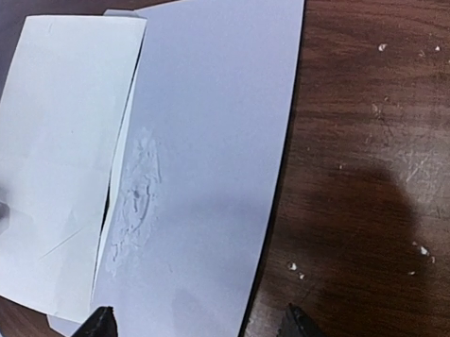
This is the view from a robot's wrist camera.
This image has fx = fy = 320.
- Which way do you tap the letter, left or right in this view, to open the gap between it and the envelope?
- left
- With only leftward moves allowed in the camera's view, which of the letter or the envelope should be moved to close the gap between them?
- the envelope
